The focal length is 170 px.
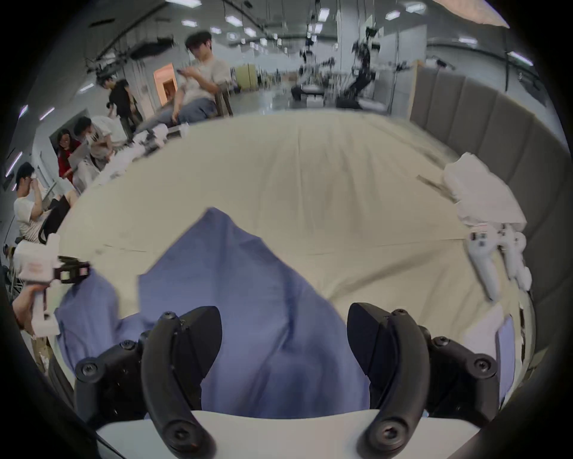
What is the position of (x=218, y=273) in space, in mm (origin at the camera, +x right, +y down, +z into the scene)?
(-81, 52, 189)

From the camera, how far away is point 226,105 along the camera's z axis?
1156 mm

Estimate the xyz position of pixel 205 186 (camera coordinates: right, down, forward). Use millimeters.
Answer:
(-166, -88, 314)

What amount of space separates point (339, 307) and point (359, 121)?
0.694 metres

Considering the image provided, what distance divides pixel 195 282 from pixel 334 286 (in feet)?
0.548

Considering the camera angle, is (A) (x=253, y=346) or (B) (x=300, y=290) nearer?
(A) (x=253, y=346)

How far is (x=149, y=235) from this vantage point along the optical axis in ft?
0.795

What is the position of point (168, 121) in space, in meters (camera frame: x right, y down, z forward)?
(-0.870, -0.797, 0.884)

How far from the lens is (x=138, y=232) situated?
247 millimetres

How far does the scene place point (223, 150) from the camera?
0.421 meters

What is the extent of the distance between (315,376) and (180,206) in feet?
1.104

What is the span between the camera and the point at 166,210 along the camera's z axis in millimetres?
279

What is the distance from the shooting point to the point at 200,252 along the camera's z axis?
0.209 meters

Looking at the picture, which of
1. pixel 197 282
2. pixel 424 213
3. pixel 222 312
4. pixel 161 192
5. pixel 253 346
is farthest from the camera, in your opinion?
pixel 161 192

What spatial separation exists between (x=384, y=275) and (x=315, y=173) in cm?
22.2

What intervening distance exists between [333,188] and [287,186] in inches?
3.18

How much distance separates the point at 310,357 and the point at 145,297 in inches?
8.79

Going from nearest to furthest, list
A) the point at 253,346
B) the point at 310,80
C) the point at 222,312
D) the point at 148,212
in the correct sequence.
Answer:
the point at 253,346, the point at 222,312, the point at 148,212, the point at 310,80

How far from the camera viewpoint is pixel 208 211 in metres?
0.266

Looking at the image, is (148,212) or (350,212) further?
(148,212)

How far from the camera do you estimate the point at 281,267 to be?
7.59 inches

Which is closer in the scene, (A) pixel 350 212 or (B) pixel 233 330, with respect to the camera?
(B) pixel 233 330

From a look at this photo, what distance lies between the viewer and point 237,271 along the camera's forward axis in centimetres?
18.9
